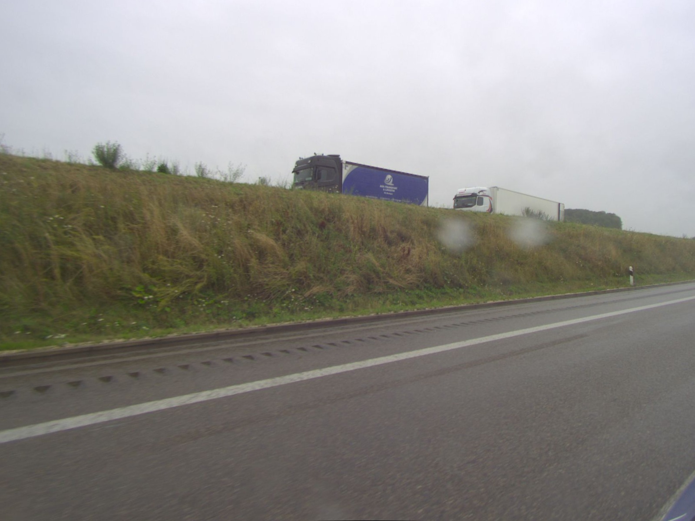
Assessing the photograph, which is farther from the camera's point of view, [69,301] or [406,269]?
[406,269]

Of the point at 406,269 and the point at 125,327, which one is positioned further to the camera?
the point at 406,269

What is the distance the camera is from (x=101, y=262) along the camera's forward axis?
10.2 metres

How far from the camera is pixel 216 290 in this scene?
11.4 meters

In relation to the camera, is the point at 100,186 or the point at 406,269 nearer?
the point at 100,186

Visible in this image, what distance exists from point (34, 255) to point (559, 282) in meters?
21.6

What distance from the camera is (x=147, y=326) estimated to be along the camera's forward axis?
26.4ft

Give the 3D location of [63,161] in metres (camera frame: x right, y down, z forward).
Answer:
(-9.04, -3.06, 14.24)

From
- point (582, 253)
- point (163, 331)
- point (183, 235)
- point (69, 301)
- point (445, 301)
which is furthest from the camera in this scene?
point (582, 253)

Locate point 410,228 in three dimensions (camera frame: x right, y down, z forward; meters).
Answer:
(2.79, -1.36, 18.81)

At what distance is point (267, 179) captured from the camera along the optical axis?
19374 millimetres

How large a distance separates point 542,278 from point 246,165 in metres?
15.1

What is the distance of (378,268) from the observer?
1441 centimetres

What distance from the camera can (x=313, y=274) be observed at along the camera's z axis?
512 inches

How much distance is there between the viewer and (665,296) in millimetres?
16037

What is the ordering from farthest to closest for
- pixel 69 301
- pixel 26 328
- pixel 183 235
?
pixel 183 235 > pixel 69 301 > pixel 26 328

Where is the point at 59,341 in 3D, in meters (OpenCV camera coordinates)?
(-4.58, 1.24, 7.14)

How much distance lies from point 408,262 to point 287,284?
574 cm

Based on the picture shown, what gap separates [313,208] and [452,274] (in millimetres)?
6132

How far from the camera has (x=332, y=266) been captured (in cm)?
1342

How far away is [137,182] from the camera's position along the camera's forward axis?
13.1 m

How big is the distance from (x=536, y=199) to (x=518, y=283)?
993 inches

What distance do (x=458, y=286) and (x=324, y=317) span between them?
28.8ft
